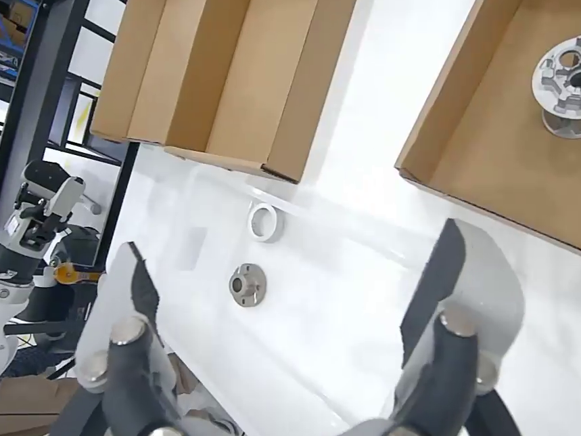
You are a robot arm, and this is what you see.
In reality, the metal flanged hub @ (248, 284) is five centimetres wide.
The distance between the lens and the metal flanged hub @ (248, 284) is forty centimetres.
